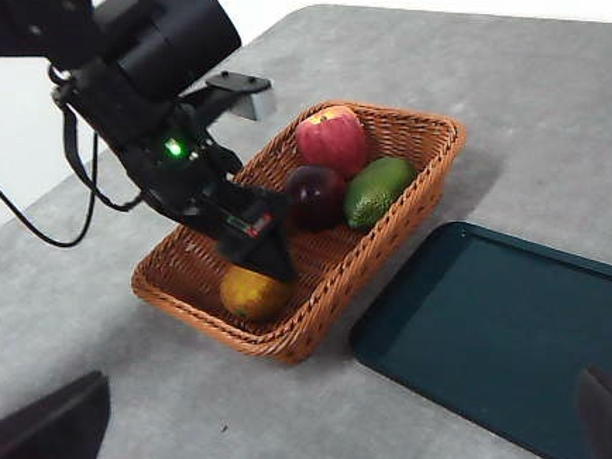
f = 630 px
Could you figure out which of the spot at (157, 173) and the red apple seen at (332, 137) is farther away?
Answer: The red apple seen at (332, 137), I'd say.
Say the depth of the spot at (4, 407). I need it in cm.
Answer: Estimated at 58.2 centimeters.
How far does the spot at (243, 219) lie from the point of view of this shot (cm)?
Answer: About 46.6 centimeters.
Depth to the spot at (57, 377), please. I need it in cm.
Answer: It's 58.9 centimeters away.
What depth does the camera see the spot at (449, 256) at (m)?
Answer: Roughly 0.542 meters from the viewpoint.
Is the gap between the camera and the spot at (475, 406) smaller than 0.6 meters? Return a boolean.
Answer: true
